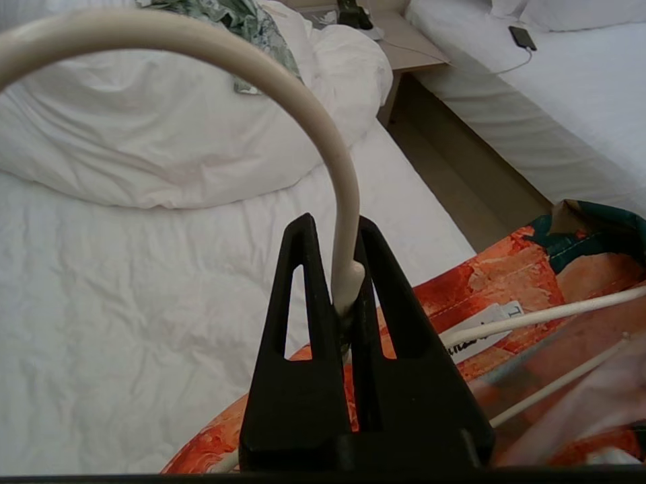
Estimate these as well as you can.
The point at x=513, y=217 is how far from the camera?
From the viewpoint of this photo, the point at x=513, y=217 is 184.1 cm away.
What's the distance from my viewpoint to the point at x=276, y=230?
The point at x=276, y=230 appears at a camera distance of 93.0 cm.
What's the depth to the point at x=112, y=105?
Looking through the camera, the point at x=112, y=105 is about 81.1 cm away.
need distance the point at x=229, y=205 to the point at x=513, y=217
Going straight from the point at x=229, y=205 to the point at x=513, y=217 covers 131.0 cm.
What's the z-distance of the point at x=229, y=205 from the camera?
The estimated depth of the point at x=229, y=205 from the camera is 97.3 cm.
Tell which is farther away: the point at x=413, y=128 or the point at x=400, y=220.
Ranking the point at x=413, y=128 and the point at x=400, y=220 by depth, the farther comes out as the point at x=413, y=128.
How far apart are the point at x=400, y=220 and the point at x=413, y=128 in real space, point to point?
In the real scene, the point at x=400, y=220 and the point at x=413, y=128 are separated by 142.1 cm, point to point.
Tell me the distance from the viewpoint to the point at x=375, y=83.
Measured from the camera, the point at x=375, y=83 is 118.9 cm away.
